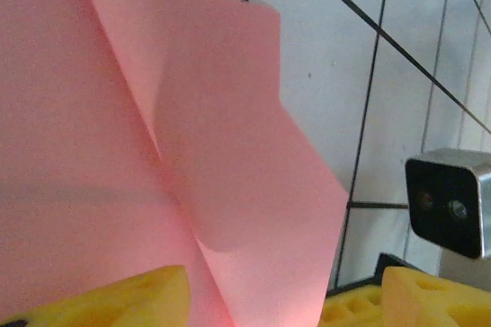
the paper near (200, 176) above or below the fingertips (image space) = Above.
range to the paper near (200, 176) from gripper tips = 0.046 meters.
